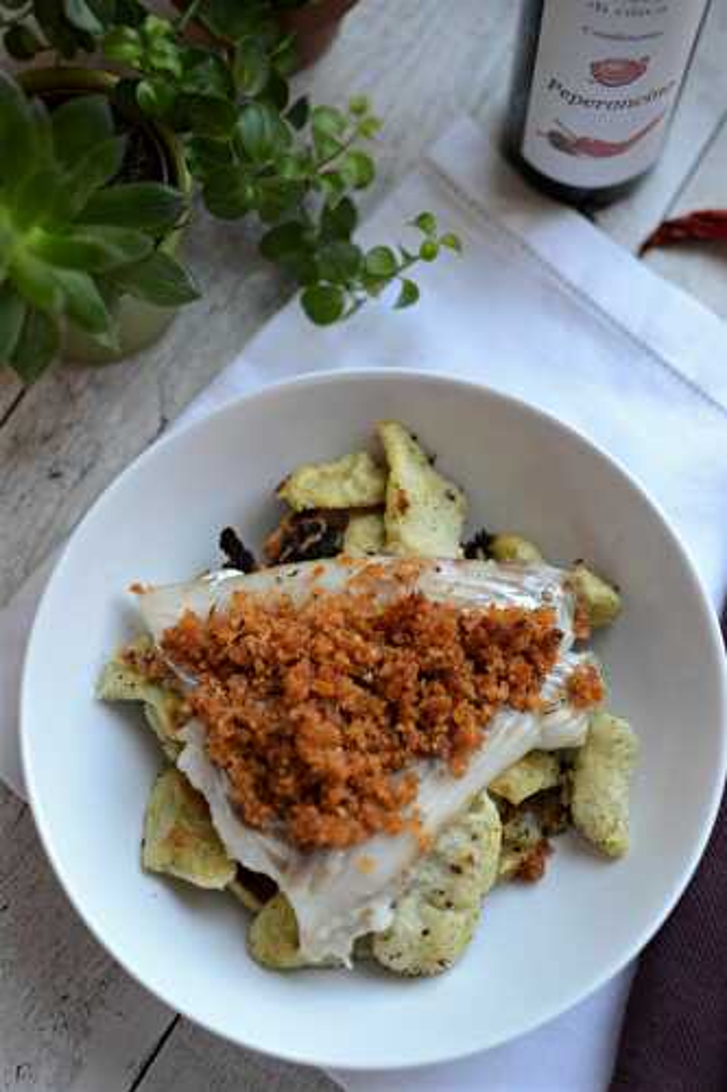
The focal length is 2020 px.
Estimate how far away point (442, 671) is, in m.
0.628
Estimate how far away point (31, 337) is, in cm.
62.4
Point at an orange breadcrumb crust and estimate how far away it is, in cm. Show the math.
Position in the image: (350, 699)
Opposite edges: (206, 730), (555, 660)
Span in the image = √((555 − 206)² + (730 − 660)²) = 356 px
Actual span ≈ 11.0 cm
Distance = focal length × actual span ÷ span in the image = 2020 × 11.0 ÷ 356 = 62.4 cm
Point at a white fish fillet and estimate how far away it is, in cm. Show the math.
Position in the image: (442, 798)
Opposite edges: (280, 885), (498, 566)
Span in the image = √((498 − 280)² + (885 − 566)²) = 386 px
Actual span ≈ 12.0 cm
Distance = focal length × actual span ÷ span in the image = 2020 × 12.0 ÷ 386 = 62.8 cm
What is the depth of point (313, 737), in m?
0.610
